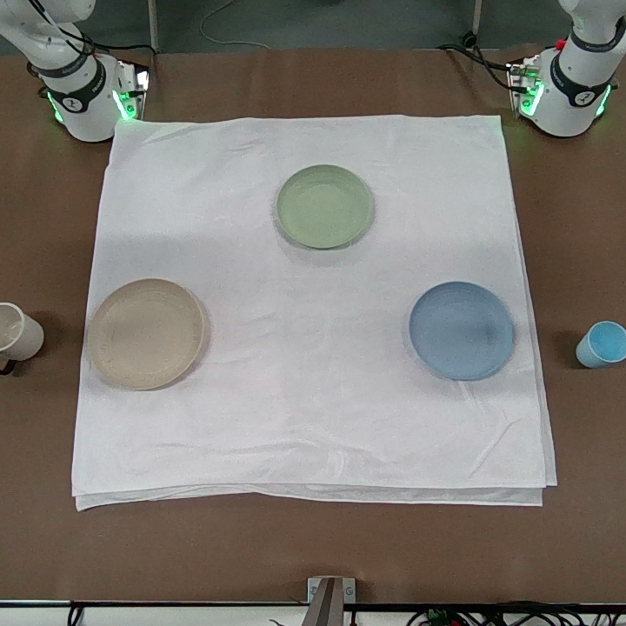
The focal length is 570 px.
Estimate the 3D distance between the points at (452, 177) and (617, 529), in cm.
74.9
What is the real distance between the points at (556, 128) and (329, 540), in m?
0.980
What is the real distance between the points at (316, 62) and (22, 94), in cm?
69.5
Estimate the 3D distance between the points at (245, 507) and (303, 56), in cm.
101.8
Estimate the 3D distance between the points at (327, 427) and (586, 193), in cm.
74.0
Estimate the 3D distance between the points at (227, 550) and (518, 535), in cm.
50.4
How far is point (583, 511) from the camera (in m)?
0.999
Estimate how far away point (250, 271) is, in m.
1.161
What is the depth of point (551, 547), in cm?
98.2
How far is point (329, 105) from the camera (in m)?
1.307
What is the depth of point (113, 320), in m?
1.130
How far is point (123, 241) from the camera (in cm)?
119.2
